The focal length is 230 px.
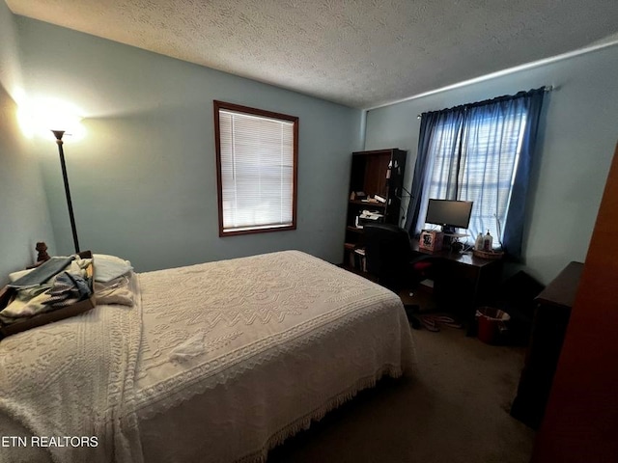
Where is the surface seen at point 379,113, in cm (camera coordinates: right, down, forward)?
(109, -185, 361)

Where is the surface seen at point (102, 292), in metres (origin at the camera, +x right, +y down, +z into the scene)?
(-1.08, 0.32, 1.21)

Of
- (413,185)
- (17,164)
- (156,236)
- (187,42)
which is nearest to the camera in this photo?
(17,164)

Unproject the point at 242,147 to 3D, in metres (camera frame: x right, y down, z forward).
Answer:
(-0.81, -1.04, 2.84)

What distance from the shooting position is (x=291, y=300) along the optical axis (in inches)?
56.3

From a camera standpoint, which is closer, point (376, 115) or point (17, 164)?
point (17, 164)

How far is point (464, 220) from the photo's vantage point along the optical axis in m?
2.55

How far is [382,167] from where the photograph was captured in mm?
3590

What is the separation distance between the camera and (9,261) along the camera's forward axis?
1.25 meters

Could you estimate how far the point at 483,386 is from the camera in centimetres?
169

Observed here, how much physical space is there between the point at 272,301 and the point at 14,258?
148cm

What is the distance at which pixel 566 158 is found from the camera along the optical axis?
2.11m

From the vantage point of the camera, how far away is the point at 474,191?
2652 millimetres

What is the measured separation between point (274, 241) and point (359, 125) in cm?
233

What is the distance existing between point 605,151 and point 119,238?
440 cm

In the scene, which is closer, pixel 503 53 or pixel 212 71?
pixel 503 53

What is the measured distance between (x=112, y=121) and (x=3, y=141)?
884 mm

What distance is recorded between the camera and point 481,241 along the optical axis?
8.01 ft

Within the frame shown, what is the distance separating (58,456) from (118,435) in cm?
13

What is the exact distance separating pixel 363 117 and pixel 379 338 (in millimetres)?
3481

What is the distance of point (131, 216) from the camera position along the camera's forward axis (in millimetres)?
2281

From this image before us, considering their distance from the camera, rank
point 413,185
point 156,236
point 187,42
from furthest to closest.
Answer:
point 413,185 > point 156,236 > point 187,42

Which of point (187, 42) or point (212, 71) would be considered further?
point (212, 71)
